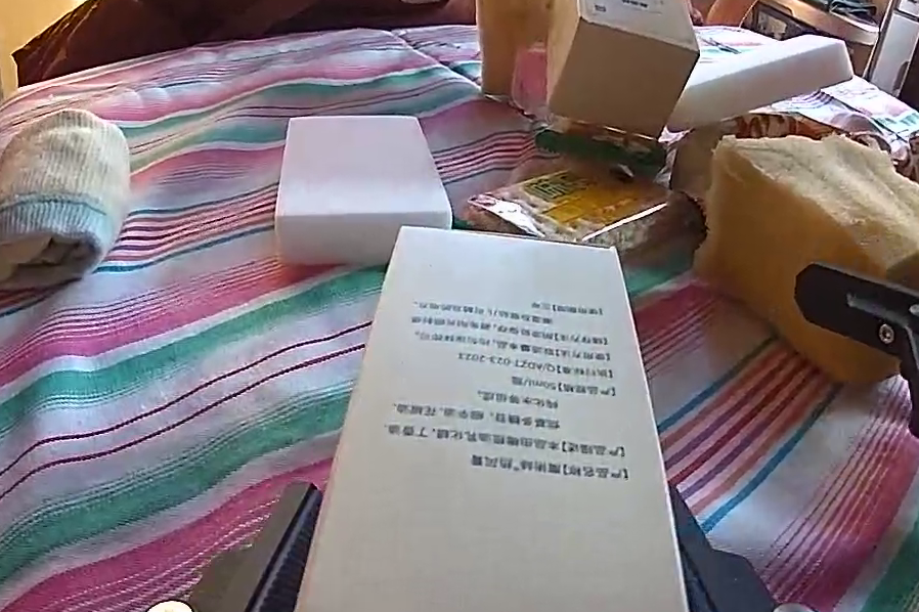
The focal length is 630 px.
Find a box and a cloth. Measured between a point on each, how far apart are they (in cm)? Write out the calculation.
Box: pixel (490, 586), depth ≈ 7.6 cm
Cloth: pixel (58, 194), depth ≈ 16.8 cm
Offset across the image ≈ 15.8 cm
Depth offset = 16.8 − 7.6 = 9.2 cm
Straight-line distance = √(offset across the image² + depth offset²) = √(15.8² + 9.2²) = 18.3 cm
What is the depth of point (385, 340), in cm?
10.9
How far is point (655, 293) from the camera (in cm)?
22.4
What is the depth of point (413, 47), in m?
0.427
